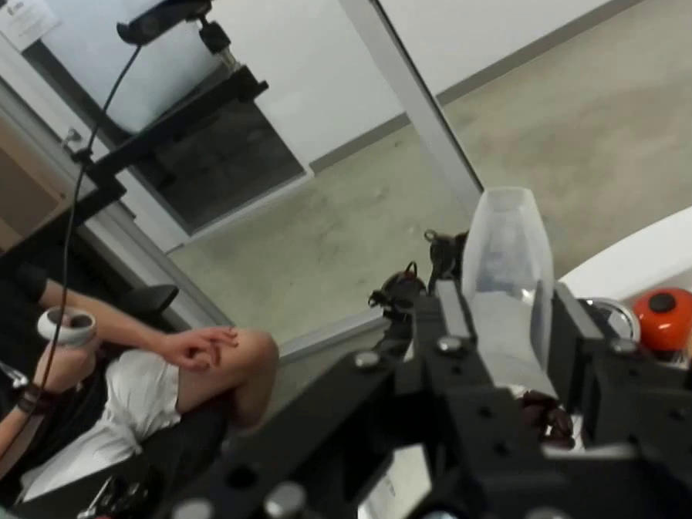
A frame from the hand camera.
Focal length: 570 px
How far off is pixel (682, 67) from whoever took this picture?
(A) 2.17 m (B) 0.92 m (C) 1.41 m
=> A
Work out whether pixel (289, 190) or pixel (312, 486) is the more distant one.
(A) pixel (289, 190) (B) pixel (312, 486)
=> A
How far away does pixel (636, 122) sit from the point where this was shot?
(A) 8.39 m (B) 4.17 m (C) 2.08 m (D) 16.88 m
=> C
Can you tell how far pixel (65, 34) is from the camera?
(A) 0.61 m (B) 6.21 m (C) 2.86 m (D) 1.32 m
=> C
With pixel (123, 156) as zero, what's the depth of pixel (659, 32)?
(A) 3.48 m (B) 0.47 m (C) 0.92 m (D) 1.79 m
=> D
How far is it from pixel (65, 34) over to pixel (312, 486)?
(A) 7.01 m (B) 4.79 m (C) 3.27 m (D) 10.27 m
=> C
